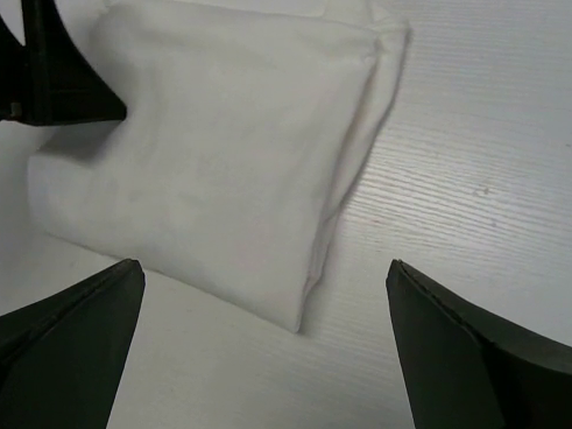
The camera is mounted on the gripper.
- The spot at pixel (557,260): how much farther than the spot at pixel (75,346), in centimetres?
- Approx. 18.2cm.
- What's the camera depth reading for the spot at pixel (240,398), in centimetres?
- Approx. 33.2cm.
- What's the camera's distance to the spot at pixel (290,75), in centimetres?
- Approx. 35.3cm.
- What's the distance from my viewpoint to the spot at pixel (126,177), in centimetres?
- Approx. 35.5cm.
